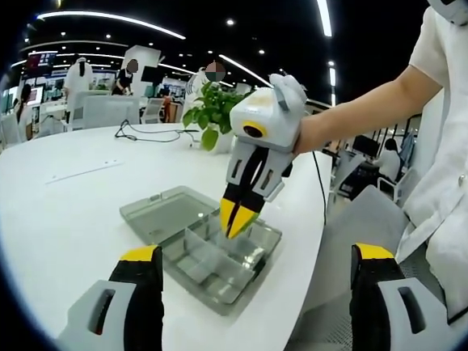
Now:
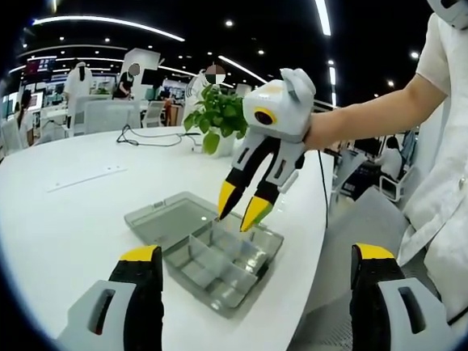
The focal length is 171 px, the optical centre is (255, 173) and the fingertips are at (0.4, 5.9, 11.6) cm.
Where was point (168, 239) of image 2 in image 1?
[163, 232]
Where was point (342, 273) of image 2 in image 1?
[341, 272]
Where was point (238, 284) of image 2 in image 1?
[235, 281]
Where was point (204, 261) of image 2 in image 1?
[200, 256]
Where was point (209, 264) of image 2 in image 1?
[205, 259]
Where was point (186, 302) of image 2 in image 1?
[180, 297]
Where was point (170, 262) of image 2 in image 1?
[165, 256]
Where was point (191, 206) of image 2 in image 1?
[187, 200]
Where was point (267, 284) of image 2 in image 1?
[264, 280]
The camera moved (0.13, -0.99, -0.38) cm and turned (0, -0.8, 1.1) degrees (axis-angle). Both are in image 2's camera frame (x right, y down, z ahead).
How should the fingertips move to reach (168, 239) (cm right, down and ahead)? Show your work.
In image 1: (163, 232)
Lens distortion: too large to triangulate
Depth by eye ≈ 22.1 cm
Right of the camera ≈ -13.2 cm
Down from the camera ≈ 10.1 cm
From the fingertips = (right, down, depth) − fingertips = (-13.2, 10.1, 22.1) − (0.4, 5.9, 11.6) = (-13.6, 4.2, 10.5) cm
Between the fingers? no
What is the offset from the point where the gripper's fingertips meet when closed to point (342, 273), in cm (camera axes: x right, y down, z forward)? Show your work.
In image 1: (341, 272)
Lens distortion: too large to triangulate
Depth by eye ≈ 23.0 cm
Right of the camera ≈ 15.1 cm
Down from the camera ≈ 17.5 cm
From the fingertips = (right, down, depth) − fingertips = (15.1, 17.5, 23.0) − (0.4, 5.9, 11.6) = (14.7, 11.6, 11.4) cm
Between the fingers? no
